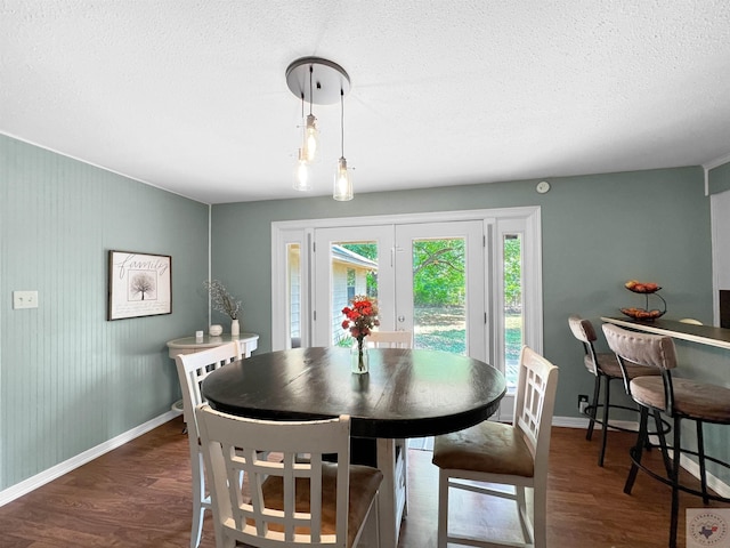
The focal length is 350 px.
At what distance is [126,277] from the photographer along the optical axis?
2.87 meters

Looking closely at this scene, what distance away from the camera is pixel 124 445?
2.79 m

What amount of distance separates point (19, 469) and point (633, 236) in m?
4.75

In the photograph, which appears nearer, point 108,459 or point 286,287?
point 108,459

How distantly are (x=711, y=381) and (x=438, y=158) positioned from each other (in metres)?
2.17

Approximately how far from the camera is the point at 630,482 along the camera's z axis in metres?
2.07

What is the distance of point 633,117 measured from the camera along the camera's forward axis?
1.93 metres

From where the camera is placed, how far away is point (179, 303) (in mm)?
3445

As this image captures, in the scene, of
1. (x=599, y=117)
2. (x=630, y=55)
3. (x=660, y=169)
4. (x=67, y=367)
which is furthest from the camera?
(x=660, y=169)

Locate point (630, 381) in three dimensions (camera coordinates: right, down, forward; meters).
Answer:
(1.52, 0.62, 1.98)

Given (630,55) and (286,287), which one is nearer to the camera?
(630,55)

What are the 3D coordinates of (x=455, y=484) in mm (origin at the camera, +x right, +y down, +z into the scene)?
(437, 1014, 1664)

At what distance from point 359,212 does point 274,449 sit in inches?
111

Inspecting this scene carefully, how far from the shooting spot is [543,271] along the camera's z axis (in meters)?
3.10

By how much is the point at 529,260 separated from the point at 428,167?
129 cm

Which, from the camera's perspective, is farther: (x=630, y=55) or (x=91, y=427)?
(x=91, y=427)

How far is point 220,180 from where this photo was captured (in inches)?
121

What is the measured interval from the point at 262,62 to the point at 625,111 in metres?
1.87

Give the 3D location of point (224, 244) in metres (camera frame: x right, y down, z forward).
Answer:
(-1.57, -0.32, 3.85)

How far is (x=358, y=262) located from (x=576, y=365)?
2206mm

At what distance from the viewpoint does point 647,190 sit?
2.90 meters

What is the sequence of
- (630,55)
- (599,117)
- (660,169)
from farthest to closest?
(660,169), (599,117), (630,55)

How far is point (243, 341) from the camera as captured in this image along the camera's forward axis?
3.23 metres
